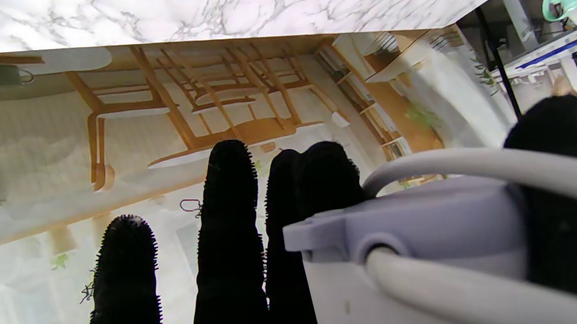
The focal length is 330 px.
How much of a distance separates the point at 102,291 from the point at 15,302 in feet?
1.631

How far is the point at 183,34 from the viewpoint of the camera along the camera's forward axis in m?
0.425

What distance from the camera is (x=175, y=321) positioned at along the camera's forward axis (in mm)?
509

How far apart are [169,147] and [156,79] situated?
0.182 m

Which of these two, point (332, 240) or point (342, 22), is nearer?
point (332, 240)

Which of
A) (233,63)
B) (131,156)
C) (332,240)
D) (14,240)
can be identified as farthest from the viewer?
(233,63)

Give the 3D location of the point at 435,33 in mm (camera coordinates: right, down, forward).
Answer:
(544, -475, 1169)

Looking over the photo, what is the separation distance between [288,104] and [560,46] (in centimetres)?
200.4

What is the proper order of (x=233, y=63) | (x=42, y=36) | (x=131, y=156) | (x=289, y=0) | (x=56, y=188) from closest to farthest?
(x=42, y=36)
(x=289, y=0)
(x=56, y=188)
(x=131, y=156)
(x=233, y=63)

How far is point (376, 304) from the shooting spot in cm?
6.1

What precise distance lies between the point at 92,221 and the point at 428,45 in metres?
1.139

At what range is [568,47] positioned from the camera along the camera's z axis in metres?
1.845

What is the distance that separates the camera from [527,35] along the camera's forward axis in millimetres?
1897

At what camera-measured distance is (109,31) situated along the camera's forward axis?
0.371 m

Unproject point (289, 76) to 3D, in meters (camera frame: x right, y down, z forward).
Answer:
(0.006, -0.234, 0.887)

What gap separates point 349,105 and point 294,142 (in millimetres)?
249

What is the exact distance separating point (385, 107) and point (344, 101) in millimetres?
148

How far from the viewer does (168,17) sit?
382mm

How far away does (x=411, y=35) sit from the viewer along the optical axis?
112.8cm

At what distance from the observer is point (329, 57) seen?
1.023 m

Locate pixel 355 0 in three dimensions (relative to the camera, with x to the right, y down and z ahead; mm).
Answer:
(103, -248, 494)

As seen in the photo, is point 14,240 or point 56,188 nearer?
point 14,240

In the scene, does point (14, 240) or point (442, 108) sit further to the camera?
point (442, 108)
